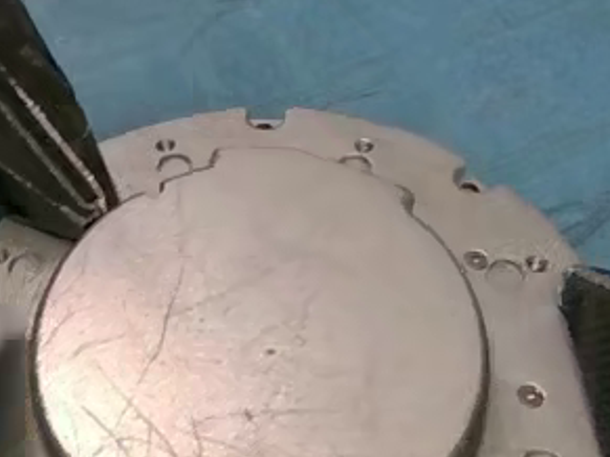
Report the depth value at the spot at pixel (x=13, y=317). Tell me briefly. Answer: The distance from the camera to the spot at pixel (x=13, y=317) is 0.099m.
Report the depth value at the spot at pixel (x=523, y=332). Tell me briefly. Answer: The distance from the camera to the spot at pixel (x=523, y=332) is 0.103m.
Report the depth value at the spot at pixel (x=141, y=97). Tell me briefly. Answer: The distance from the camera to the spot at pixel (x=141, y=97) is 0.187m.
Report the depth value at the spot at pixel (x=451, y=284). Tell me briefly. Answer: The distance from the camera to the spot at pixel (x=451, y=284) is 0.098m.
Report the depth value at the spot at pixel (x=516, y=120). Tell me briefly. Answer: The distance from the camera to the spot at pixel (x=516, y=120) is 0.182m.
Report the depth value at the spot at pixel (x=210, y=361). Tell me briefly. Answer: The distance from the camera to the spot at pixel (x=210, y=361) is 0.090m.
